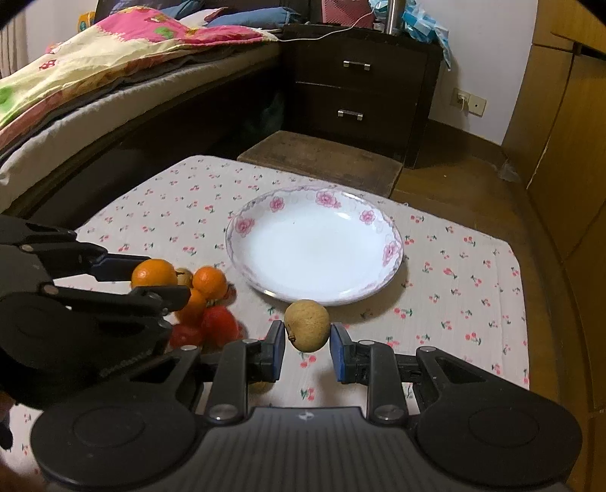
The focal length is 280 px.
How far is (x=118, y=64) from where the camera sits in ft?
1.066

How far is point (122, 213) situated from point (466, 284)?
18.59 inches

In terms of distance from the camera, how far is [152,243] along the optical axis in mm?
311

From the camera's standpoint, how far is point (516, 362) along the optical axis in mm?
218

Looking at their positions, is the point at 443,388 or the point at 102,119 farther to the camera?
the point at 102,119

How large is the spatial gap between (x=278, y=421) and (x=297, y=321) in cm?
8.7

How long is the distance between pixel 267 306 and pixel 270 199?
0.143 meters

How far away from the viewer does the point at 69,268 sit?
0.126 meters

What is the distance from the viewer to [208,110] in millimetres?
611

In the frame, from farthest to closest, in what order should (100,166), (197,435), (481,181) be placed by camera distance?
(481,181), (100,166), (197,435)

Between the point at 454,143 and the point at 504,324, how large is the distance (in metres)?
1.249

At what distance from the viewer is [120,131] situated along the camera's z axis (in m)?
0.387

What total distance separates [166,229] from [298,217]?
0.566ft

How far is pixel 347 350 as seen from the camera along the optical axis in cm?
10.5

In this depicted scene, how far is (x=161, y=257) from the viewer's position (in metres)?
0.297

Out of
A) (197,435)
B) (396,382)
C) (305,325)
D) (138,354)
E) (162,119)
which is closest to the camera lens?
(197,435)

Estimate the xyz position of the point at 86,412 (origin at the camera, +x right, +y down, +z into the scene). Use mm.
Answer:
(-51, 35, 44)

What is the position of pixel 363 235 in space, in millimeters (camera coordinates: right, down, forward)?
(67, -33, 327)

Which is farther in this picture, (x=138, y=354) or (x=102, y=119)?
(x=102, y=119)

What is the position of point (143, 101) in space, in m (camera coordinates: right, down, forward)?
(-0.306, -0.305, 0.402)

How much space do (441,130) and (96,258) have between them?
1.445m

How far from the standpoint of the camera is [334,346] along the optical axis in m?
0.123
